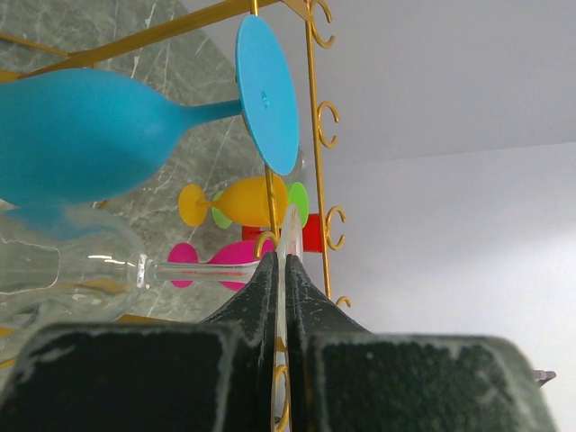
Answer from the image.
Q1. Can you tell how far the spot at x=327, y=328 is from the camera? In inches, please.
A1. 3.0 inches

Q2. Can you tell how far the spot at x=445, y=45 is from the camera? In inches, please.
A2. 24.2 inches

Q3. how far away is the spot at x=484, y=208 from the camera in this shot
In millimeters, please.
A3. 845 millimeters

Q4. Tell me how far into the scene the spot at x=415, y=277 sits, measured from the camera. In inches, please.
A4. 34.0 inches

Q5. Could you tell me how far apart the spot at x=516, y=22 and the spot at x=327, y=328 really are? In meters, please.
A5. 0.679 meters

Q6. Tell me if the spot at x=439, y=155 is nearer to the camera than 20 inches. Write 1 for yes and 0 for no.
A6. 0

